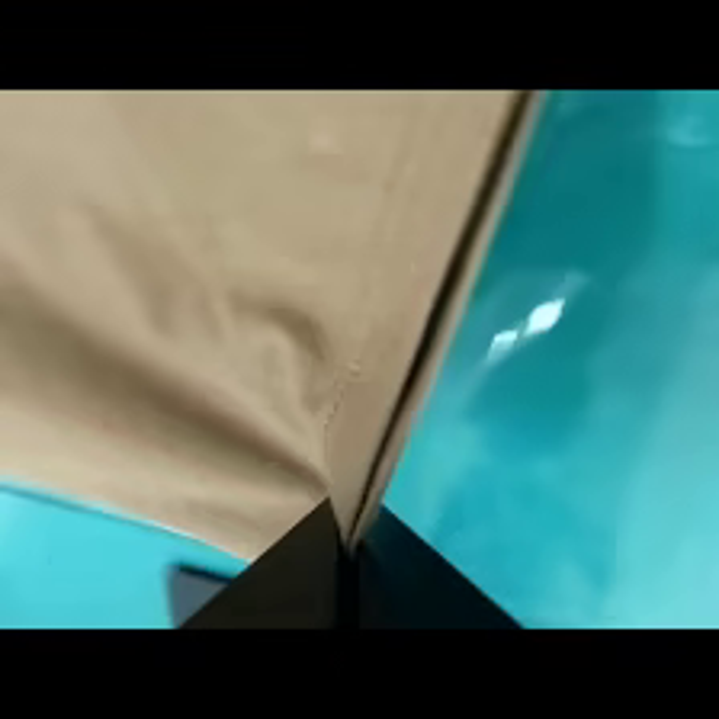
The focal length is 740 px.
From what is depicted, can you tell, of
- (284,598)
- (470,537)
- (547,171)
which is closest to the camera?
(284,598)

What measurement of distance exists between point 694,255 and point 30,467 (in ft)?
0.823

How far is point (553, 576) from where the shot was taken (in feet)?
0.866

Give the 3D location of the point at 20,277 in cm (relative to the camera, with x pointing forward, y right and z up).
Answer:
(25.1, -9.9, 4.2)

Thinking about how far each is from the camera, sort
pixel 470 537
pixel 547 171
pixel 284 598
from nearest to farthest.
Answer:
pixel 284 598 → pixel 547 171 → pixel 470 537

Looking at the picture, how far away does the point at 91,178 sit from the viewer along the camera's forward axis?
22.7 centimetres

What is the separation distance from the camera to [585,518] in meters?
0.247

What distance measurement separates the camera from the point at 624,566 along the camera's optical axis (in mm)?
252

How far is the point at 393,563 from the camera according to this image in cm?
12.6

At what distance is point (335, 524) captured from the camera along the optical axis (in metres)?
0.145

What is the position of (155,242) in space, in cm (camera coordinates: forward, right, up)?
(23.1, -4.9, 4.9)

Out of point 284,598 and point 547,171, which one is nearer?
point 284,598

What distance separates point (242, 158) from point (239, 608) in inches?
5.65

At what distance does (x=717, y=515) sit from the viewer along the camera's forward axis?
23.1 cm

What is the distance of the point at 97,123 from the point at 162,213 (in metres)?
0.031

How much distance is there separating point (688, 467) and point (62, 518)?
0.243m

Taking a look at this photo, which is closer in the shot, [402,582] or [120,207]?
[402,582]

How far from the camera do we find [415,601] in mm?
111

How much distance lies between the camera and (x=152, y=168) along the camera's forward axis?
0.722 feet

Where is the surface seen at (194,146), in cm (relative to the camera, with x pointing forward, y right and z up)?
(21.4, -3.4, 7.4)

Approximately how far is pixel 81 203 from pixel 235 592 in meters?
0.160

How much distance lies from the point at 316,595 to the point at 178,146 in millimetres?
150
